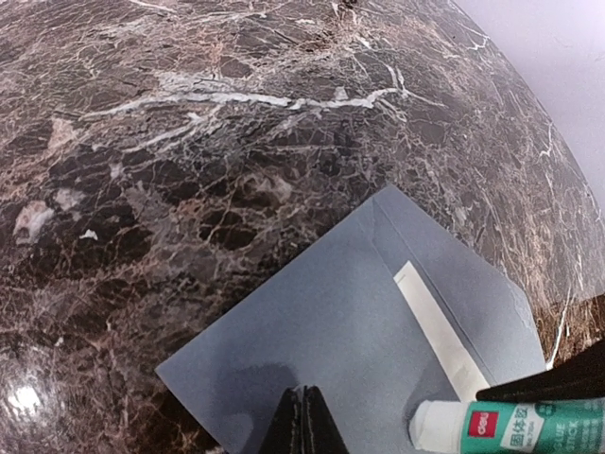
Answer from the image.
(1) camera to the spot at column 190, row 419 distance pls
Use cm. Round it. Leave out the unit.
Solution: 8
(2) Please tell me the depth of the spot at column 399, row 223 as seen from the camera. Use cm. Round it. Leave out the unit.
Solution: 15
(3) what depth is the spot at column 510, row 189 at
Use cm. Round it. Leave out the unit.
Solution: 21
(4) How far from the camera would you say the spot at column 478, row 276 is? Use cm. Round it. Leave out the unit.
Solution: 16
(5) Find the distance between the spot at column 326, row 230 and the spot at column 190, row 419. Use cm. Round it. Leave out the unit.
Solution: 8
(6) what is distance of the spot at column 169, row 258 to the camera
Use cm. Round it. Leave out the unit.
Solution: 10
